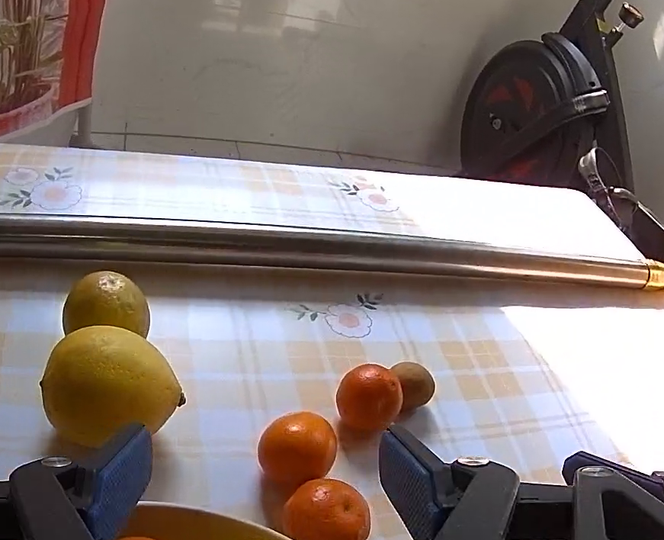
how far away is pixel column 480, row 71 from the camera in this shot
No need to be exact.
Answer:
approximately 1.55 metres
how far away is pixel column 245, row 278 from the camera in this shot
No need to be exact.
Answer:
approximately 0.37 metres
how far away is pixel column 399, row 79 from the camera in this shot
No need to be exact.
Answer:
approximately 1.53 metres
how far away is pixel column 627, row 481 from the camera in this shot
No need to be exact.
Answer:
approximately 0.09 metres
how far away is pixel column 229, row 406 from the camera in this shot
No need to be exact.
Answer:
approximately 0.29 metres
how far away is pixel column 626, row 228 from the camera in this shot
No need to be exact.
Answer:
approximately 0.91 metres
